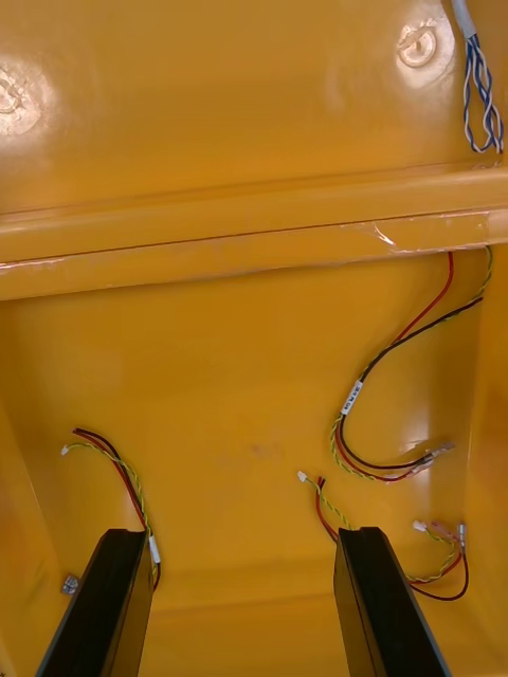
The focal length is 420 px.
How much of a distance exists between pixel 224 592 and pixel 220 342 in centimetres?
20.5

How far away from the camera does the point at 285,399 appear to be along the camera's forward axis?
266 millimetres

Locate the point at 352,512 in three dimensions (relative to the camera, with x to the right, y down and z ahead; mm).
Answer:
(77, 125, 297)

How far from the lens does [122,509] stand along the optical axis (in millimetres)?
289

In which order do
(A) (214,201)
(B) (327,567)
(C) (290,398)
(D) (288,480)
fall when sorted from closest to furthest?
(A) (214,201) < (C) (290,398) < (D) (288,480) < (B) (327,567)

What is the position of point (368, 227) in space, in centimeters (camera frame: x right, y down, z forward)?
(5.0, -4.5, 16.9)

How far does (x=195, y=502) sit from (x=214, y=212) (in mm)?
208

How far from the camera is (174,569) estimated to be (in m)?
0.31

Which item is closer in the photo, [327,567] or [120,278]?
[120,278]

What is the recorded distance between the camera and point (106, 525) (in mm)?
293

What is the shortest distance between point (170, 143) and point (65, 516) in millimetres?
253

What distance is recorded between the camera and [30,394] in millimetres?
257

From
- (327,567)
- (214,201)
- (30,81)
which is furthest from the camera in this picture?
(327,567)

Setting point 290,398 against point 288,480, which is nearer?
point 290,398

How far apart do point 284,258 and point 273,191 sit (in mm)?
27

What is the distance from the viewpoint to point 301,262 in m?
0.17

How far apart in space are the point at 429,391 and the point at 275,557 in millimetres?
165

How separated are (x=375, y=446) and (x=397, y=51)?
0.749 feet

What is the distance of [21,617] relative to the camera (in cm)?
25.8

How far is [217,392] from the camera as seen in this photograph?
263 millimetres

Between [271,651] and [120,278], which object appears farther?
[271,651]

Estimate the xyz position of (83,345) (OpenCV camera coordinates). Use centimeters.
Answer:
(-9.6, 0.4, 24.8)

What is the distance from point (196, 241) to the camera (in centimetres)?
16.9
